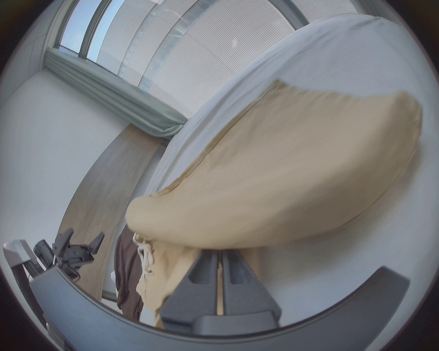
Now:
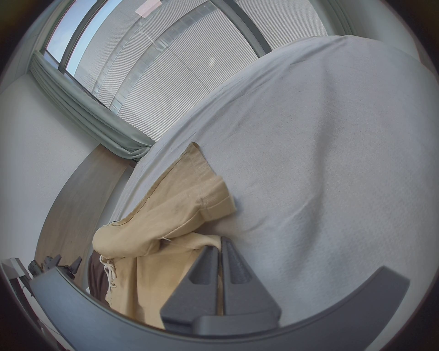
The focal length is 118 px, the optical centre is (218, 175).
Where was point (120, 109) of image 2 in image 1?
[149, 87]
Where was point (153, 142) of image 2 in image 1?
[187, 119]
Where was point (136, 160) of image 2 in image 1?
[168, 138]
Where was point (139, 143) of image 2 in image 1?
[171, 120]
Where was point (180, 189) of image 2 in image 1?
[286, 118]
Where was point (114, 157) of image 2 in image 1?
[145, 136]
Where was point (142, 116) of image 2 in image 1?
[173, 93]
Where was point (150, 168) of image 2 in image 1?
[196, 132]
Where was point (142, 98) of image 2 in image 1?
[173, 74]
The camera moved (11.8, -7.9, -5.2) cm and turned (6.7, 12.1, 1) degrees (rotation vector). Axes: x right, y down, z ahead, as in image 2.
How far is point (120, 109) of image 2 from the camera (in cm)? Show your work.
Same point in image 1: (149, 87)
Lens distortion: too large to triangulate
Estimated depth: about 86.6 cm
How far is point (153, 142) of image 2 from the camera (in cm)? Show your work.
Same point in image 1: (187, 119)
Lens distortion: too large to triangulate
Estimated depth: about 112.2 cm
